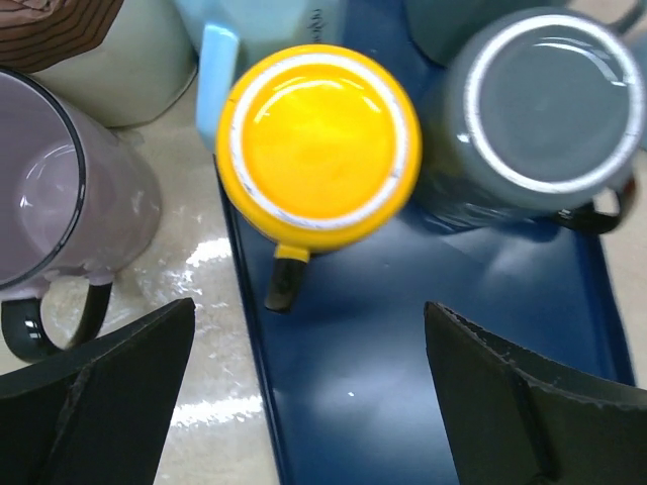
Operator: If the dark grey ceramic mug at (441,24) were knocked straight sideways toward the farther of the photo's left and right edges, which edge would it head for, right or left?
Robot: left
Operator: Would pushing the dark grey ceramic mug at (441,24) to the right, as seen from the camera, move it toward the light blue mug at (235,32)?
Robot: no
